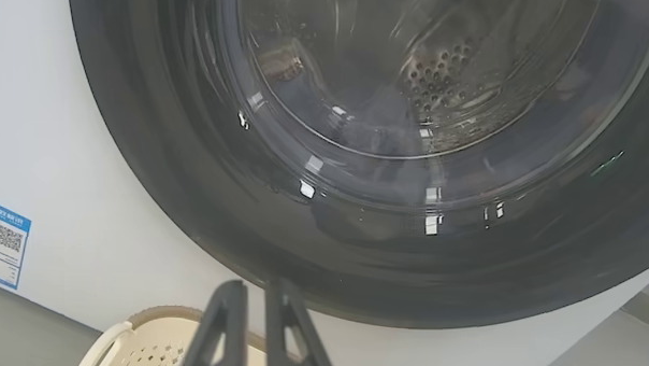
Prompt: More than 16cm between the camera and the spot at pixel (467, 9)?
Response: Yes

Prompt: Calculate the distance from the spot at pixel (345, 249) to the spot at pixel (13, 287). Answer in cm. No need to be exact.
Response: 38cm

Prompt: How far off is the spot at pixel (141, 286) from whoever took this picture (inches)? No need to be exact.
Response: 20in

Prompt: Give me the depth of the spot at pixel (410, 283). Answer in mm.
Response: 440mm

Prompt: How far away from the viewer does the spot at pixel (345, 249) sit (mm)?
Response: 439mm

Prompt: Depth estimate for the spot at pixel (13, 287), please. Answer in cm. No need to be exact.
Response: 53cm

